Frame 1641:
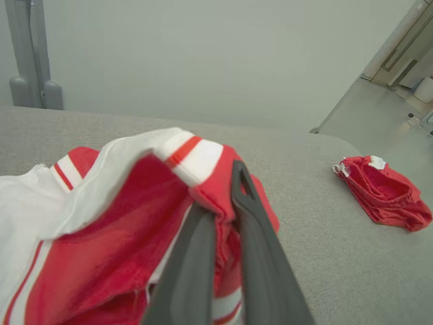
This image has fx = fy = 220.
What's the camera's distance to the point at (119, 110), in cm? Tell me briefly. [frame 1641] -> 61.9 cm.
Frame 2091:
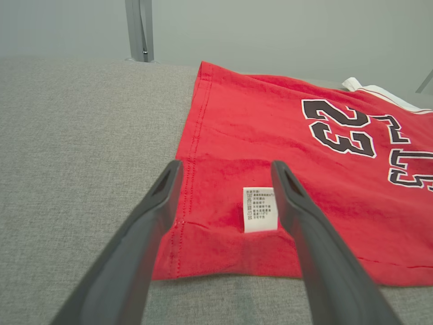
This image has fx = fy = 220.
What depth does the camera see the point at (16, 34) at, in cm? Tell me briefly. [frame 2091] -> That's 52.6 cm.
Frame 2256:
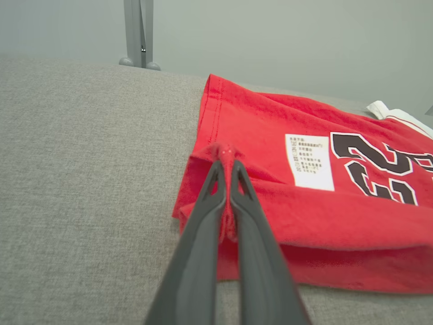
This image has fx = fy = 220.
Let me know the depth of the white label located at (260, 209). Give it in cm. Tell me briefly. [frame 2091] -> Depth: 14.9 cm.
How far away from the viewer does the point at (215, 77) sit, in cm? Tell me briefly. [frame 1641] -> The camera is 62.1 cm from the point at (215, 77).
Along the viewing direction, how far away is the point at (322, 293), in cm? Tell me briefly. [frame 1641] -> Looks like 24.8 cm.
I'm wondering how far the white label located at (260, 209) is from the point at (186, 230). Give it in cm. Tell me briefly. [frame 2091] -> My estimate is 5.1 cm.
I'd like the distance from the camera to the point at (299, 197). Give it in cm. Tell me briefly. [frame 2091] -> About 8.0 cm from the camera.
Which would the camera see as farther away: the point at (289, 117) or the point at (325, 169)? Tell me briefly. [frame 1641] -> The point at (289, 117) is further.
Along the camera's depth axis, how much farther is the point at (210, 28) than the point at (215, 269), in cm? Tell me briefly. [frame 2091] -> Roughly 44.2 cm farther from the camera.
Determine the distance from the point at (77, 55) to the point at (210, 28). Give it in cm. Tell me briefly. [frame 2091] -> 36.8 cm or so.
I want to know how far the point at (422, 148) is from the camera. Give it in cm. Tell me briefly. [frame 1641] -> That's 211.8 cm.
